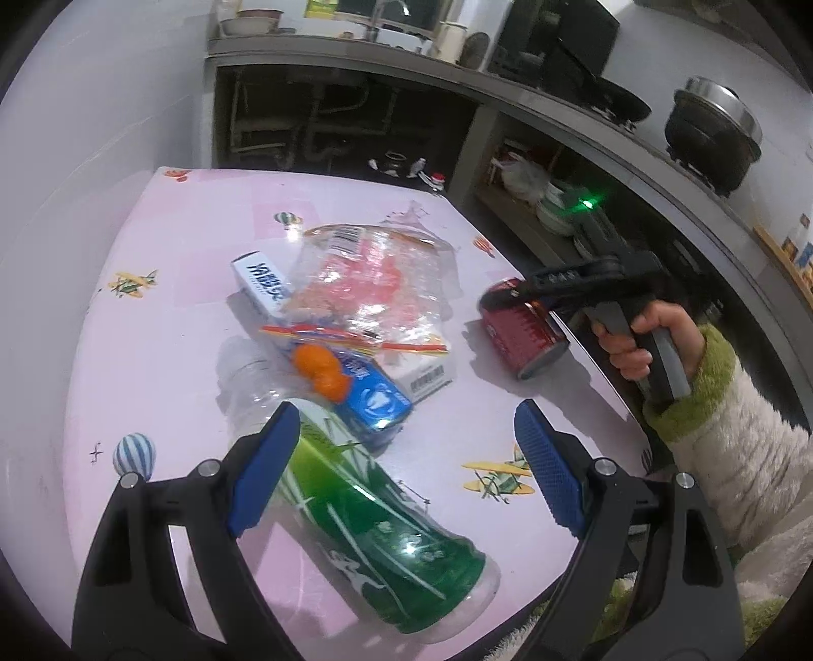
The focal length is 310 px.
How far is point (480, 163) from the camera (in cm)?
104.1
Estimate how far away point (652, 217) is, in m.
0.849
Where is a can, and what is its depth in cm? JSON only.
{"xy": [526, 333], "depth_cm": 27.9}
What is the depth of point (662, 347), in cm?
21.1
